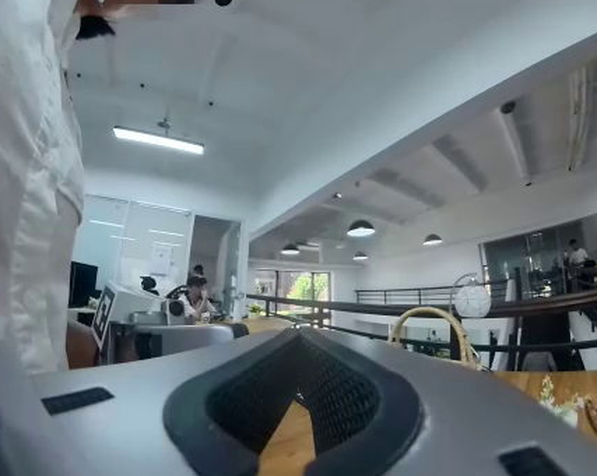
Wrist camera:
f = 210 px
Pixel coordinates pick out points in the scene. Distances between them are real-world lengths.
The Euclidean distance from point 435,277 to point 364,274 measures 2.07 m.
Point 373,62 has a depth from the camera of 1.64 m.
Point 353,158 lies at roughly 1.82 m from the camera.
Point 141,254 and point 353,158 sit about 3.36 m from each other.
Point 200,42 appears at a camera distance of 1.79 m.
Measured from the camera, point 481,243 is 4.24 m away.
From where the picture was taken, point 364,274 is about 6.34 m away.
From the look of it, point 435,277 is 4.98 m from the camera.
